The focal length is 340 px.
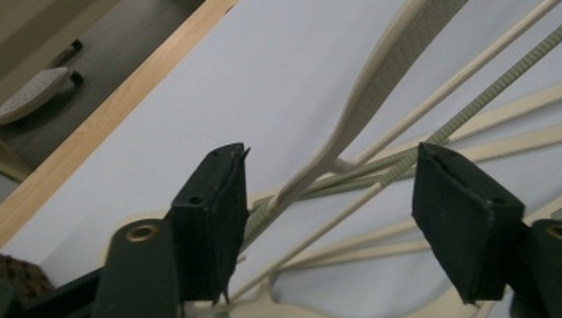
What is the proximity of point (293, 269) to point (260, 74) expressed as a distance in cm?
20.1

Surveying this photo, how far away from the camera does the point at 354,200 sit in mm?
244

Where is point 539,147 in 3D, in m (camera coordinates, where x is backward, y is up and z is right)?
(-0.216, 0.008, 0.170)

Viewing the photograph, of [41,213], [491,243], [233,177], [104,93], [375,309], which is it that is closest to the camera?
[491,243]

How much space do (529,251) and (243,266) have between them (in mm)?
207

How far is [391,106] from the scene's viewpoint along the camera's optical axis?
275mm

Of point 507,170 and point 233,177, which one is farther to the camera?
point 507,170

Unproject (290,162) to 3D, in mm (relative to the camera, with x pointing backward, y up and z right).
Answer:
(-280, -3, 8)

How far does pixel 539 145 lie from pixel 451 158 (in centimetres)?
17.7

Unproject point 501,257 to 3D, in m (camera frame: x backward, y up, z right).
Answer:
(-0.070, -0.021, 0.046)

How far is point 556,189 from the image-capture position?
0.201 m

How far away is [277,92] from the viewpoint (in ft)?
1.075

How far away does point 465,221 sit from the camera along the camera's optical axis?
0.075 m

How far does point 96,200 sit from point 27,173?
1.265 metres

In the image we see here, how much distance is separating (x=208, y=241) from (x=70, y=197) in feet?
1.102

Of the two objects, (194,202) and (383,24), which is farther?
(383,24)

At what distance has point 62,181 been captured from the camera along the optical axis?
1.299 feet

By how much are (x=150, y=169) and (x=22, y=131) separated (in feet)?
5.565

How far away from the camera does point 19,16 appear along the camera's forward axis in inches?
44.06

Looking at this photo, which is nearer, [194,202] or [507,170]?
[194,202]

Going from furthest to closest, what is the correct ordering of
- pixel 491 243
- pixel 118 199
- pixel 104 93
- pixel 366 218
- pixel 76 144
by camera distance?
1. pixel 104 93
2. pixel 76 144
3. pixel 118 199
4. pixel 366 218
5. pixel 491 243

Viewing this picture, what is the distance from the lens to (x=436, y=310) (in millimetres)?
190

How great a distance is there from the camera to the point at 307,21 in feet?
1.212
